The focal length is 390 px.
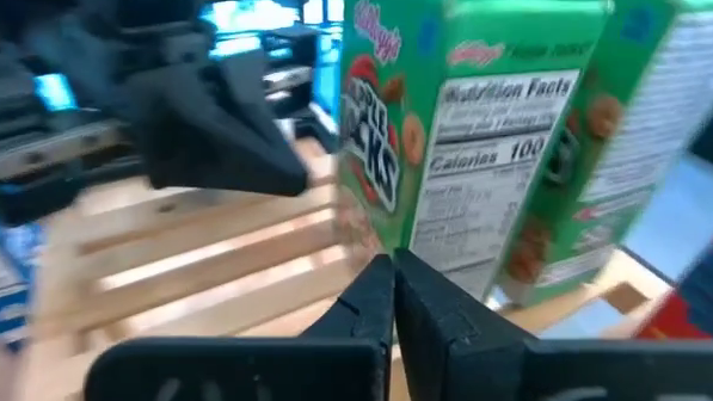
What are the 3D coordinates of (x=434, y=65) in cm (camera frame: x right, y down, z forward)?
(1.7, -3.0, 8.4)

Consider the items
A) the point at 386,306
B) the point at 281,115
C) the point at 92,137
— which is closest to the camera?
the point at 386,306

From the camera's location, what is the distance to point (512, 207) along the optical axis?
4.51 inches

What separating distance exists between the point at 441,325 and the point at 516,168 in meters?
0.059

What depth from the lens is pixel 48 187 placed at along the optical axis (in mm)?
163

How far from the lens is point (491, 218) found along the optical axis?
4.50 inches

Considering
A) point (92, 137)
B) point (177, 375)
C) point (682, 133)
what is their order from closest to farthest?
point (177, 375)
point (682, 133)
point (92, 137)

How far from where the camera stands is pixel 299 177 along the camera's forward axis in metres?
0.165

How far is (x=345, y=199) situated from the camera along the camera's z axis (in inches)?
6.09

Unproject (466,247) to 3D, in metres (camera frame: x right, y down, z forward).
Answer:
(0.034, 0.014, 0.119)

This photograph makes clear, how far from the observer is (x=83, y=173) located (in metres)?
0.173

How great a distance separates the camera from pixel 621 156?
0.367 ft

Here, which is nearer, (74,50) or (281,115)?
(74,50)

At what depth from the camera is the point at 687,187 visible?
213.0 cm

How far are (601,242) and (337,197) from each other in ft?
0.337

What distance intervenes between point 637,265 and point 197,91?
0.221 meters

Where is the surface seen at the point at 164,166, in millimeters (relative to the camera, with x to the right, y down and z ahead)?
(-90, -16, 179)

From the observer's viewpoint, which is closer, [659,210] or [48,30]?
[48,30]

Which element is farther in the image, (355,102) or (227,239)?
(227,239)

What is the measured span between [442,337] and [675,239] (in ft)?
7.520

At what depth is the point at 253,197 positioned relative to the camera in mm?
216

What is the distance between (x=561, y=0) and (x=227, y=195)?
18.2 cm

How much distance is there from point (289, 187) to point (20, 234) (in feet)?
0.836
